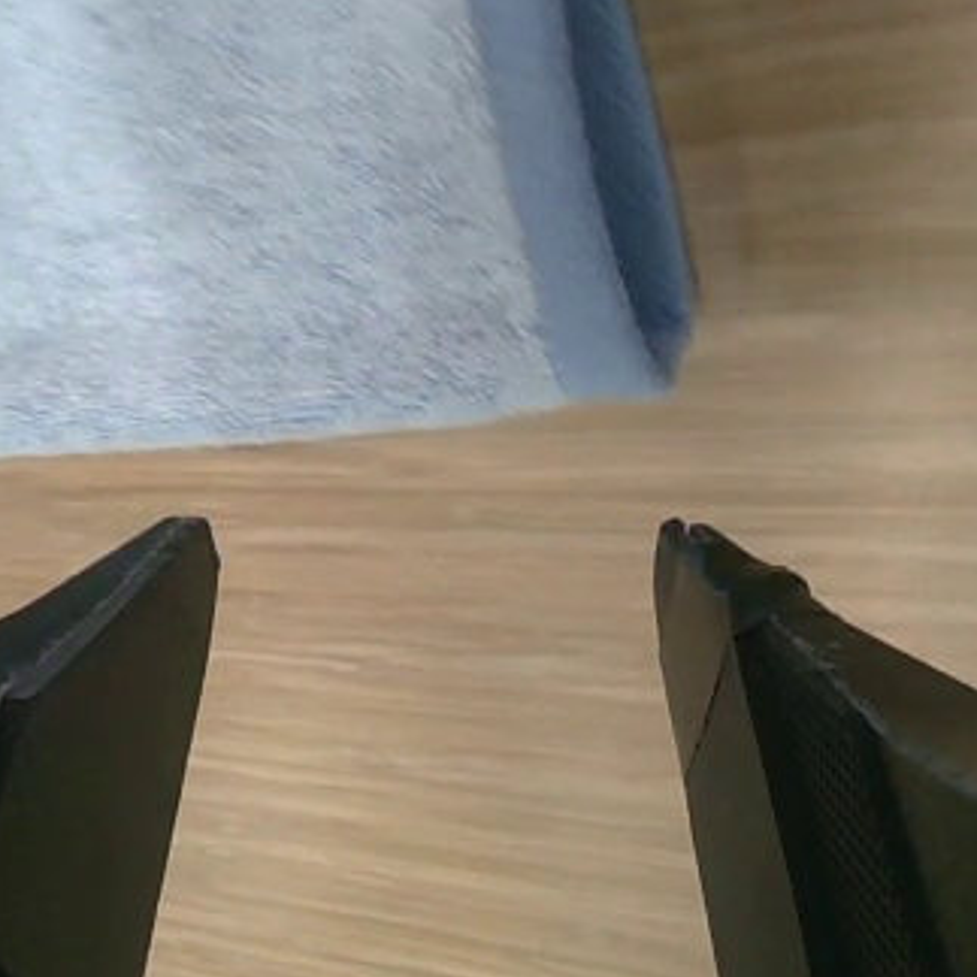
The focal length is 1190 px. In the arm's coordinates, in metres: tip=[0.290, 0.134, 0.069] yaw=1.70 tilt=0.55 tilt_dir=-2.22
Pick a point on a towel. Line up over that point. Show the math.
Towel: pixel (68, 65)
Spot straight below the gripper: (579, 356)
Offset right in the picture ≈ -0.099 m
Offset up in the picture ≈ 0.039 m
Picture right, in the arm's axes = (cos(yaw), sin(yaw)) = (cos(1.70), sin(1.70)) = (-0.129, 0.992)
Picture up, in the arm's axes = (-sin(yaw), cos(yaw)) = (-0.992, -0.129)
Move = offset right × picture right + offset up × picture up = -0.099 × (-0.129, 0.992) + 0.039 × (-0.992, -0.129) = (-0.026, -0.103) m
New position = tip + move = (0.290, 0.134) + (-0.026, -0.103) = (0.264, 0.031) m
Length of the move = √((-0.026)² + (-0.103)²) = 0.106 m
Lined up before moving (within 0.02 m)? 0.106 ≥ 0.02, so no
